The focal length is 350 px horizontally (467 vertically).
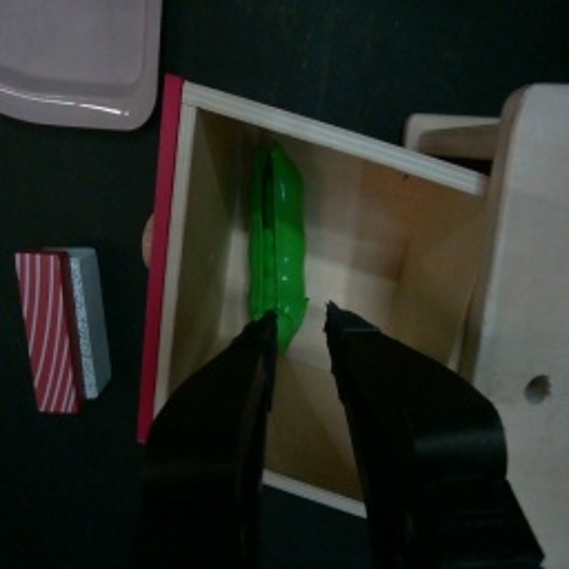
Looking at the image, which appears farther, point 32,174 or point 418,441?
point 32,174

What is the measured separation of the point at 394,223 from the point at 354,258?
0.029 metres

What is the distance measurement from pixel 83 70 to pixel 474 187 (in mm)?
207

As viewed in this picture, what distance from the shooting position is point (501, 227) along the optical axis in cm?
10.7

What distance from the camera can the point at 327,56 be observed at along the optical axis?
0.646 feet

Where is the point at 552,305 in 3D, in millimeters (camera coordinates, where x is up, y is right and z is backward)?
(-5, 86, -111)

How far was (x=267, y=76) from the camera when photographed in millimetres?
199

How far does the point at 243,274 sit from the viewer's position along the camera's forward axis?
215 mm

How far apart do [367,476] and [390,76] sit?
6.55 inches

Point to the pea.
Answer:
(278, 234)

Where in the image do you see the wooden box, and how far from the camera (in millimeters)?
[534, 201], 104 millimeters

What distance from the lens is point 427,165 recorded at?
11.4 cm

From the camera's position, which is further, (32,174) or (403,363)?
(32,174)

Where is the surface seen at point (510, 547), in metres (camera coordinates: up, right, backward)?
(-0.036, 0.041, -0.062)

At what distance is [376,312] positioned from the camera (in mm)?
221

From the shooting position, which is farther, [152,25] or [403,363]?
[152,25]

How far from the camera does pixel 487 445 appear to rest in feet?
0.231

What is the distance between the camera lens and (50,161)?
20.9 cm

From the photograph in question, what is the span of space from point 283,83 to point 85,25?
4.45 inches
